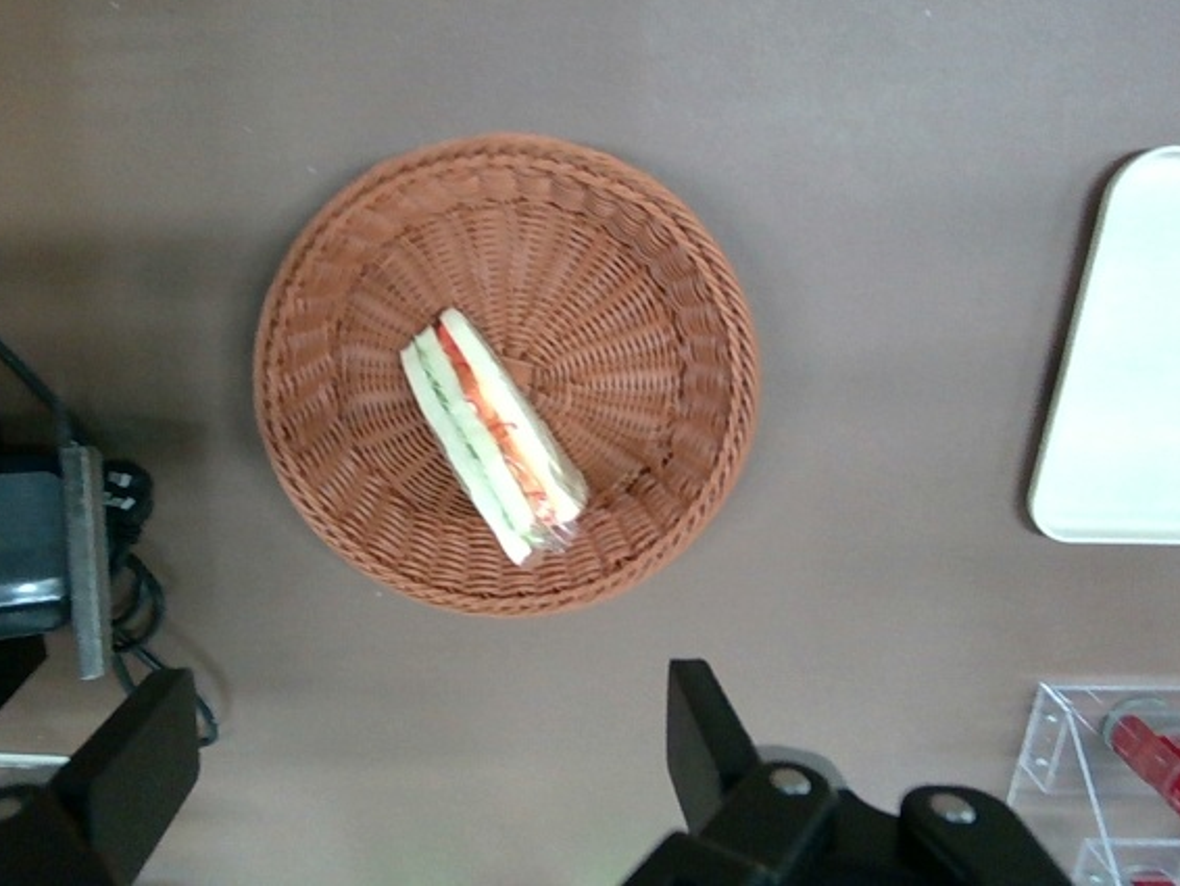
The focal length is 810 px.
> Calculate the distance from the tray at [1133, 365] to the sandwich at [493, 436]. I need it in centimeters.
I'd say 43.3 cm.
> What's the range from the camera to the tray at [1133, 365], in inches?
Somewhere near 21.1 in.
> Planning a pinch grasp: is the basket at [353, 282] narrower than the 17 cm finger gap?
no
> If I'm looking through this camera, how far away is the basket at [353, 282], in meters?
It's about 0.495 m away.
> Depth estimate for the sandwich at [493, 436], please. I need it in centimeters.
That's 45.2 cm.
